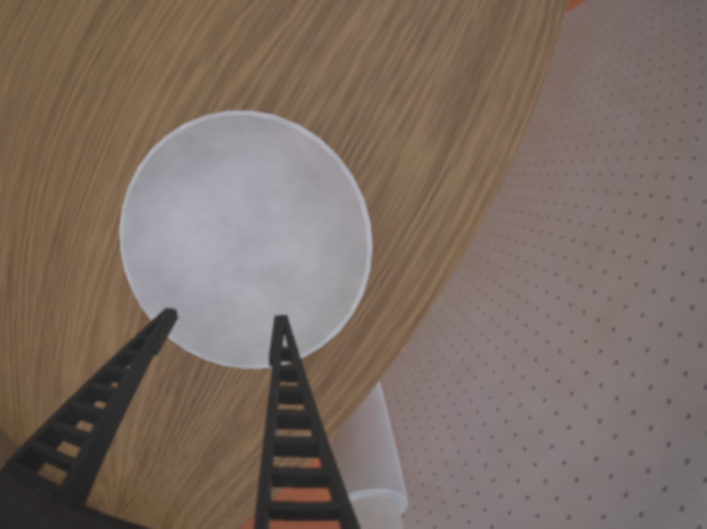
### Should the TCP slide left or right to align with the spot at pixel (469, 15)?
right

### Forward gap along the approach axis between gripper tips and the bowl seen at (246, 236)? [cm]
11.3 centimetres

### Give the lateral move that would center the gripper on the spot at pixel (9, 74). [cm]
left by 32.2 centimetres

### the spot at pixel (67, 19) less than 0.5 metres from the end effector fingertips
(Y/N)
Y

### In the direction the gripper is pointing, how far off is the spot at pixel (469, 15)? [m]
0.145 metres

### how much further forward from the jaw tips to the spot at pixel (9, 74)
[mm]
175 millimetres

